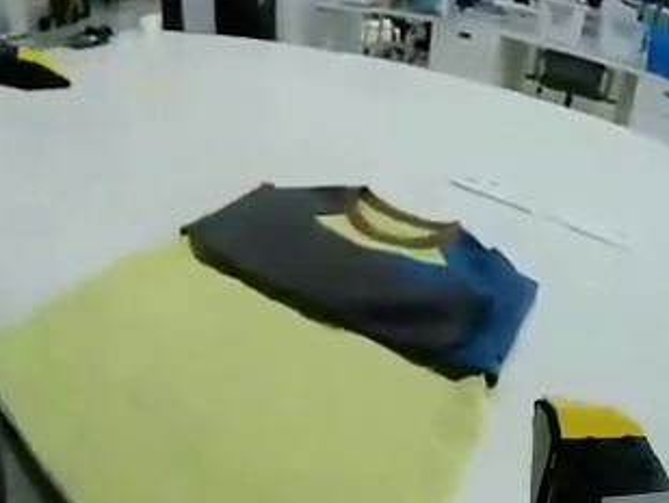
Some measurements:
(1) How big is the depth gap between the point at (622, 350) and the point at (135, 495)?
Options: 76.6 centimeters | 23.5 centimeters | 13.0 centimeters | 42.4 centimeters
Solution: 13.0 centimeters
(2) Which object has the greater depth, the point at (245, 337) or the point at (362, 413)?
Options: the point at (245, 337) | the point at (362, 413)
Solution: the point at (245, 337)
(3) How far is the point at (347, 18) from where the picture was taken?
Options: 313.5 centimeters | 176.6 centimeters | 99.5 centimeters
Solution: 313.5 centimeters
